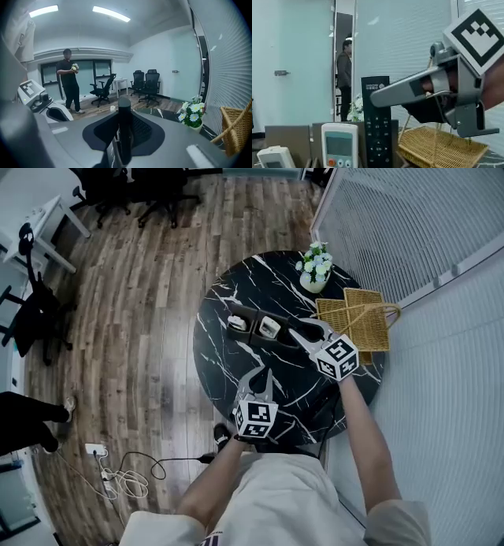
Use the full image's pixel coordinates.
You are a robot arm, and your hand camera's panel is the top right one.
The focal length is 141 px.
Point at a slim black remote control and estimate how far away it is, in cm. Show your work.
Location: (377, 123)
Edge pixels: (364, 124), (391, 122)
Apparent span = sqrt((391 - 364)**2 + (124 - 122)**2) = 27 px
Physical span ~ 4.1 cm
Distance = focal length * physical span / apparent span = 141 * 4.1 / 27 = 21.4 cm
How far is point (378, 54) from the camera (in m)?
1.066
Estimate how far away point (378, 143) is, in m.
0.212
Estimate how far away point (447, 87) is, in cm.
16.3
